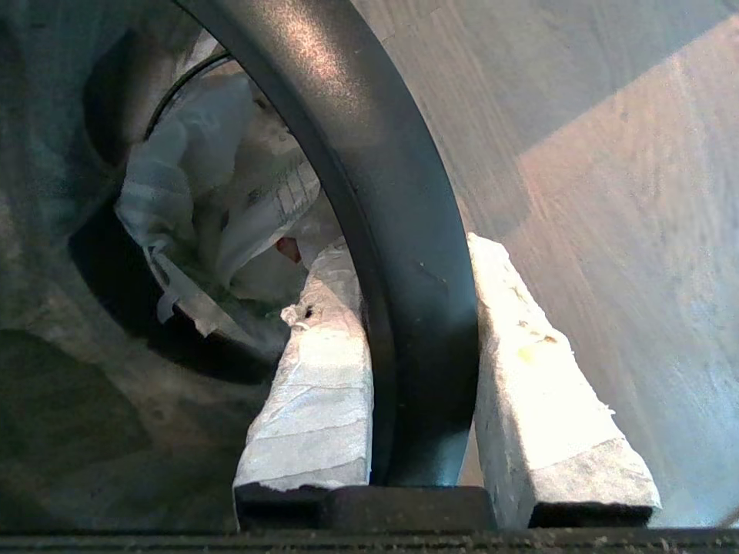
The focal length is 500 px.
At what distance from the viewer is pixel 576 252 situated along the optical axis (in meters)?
0.769

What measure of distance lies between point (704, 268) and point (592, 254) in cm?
22.7

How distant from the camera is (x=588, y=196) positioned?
760 mm

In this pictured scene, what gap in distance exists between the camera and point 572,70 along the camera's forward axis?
0.723 metres

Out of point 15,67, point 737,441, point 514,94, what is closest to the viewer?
point 15,67

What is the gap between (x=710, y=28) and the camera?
769 millimetres

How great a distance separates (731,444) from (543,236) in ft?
1.878

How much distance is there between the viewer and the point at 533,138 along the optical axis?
724mm

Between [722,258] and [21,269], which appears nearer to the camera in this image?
[21,269]

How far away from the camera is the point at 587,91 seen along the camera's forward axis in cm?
73.4

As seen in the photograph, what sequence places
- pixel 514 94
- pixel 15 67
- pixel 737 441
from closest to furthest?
pixel 15 67 → pixel 514 94 → pixel 737 441

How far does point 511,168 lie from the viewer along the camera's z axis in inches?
28.45

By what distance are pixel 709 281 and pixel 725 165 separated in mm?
195

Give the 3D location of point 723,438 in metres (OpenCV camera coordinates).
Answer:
(0.652, 0.299, 0.897)

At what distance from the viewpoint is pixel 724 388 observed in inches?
34.60

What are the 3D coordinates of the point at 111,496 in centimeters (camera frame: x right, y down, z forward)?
(-33.9, 28.9, 64.5)

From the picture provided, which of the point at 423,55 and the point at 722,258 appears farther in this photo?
the point at 722,258

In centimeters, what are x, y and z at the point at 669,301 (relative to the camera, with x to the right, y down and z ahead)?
(50.4, 4.1, 82.4)

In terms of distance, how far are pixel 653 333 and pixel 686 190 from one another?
0.242 meters

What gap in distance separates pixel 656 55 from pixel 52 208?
878 mm

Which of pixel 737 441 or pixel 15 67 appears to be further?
pixel 737 441

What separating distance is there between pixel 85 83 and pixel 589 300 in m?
0.766

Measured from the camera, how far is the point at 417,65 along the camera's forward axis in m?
0.678
